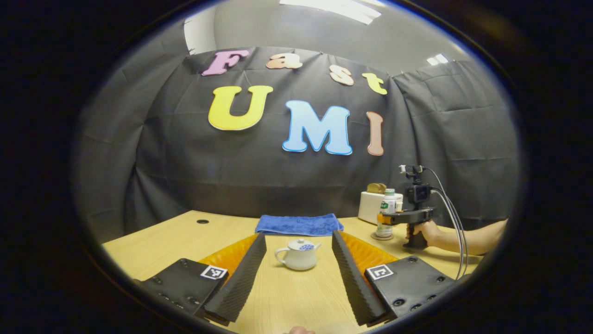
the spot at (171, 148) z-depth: 60.3 cm.
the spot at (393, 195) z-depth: 46.4 cm.
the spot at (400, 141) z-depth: 81.8 cm.
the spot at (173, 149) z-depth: 60.7 cm.
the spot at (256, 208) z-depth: 69.1 cm.
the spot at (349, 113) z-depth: 80.1 cm.
